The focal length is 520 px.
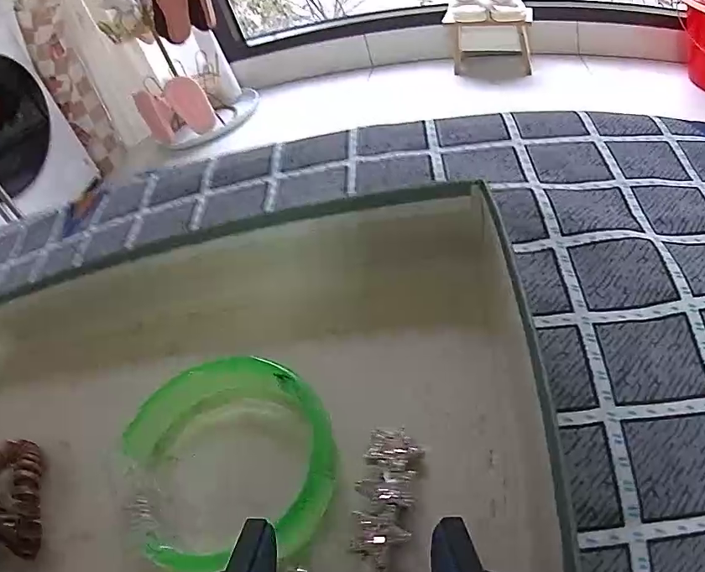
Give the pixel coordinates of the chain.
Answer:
(385,503)

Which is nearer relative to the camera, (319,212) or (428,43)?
(319,212)

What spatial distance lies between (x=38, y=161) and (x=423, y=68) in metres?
1.286

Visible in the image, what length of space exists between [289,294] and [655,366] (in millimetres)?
137

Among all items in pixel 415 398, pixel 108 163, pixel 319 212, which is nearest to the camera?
pixel 415 398

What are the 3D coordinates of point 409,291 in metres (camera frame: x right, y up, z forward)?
(0.021, -0.002, 0.191)

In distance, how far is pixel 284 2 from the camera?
1.704 metres

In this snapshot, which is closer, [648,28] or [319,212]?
[319,212]

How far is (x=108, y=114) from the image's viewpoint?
165.3cm

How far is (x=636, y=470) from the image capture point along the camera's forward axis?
0.420 ft

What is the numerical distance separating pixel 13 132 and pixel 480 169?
1.596m

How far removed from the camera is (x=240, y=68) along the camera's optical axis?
1.826m

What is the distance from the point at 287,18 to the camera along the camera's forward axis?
1.747 meters

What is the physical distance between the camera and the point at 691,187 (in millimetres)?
206

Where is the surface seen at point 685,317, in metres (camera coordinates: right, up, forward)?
(0.120, -0.005, 0.159)

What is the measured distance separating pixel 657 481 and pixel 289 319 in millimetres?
141

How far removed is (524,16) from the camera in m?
1.385

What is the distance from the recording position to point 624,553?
0.113 m
